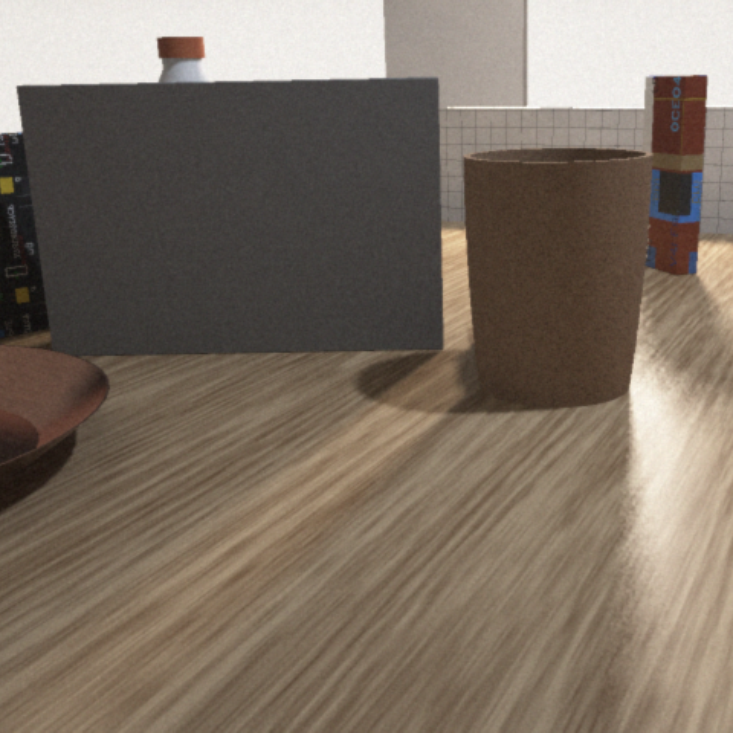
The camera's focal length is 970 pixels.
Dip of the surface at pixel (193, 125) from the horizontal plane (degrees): 90
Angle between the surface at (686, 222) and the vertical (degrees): 0
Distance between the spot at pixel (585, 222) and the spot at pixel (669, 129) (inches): 14.3
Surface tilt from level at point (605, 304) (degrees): 86
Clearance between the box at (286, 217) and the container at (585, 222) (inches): 1.8
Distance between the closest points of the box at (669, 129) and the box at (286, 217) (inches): 10.2
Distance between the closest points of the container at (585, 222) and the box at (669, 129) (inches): 10.4
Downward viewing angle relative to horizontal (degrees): 16
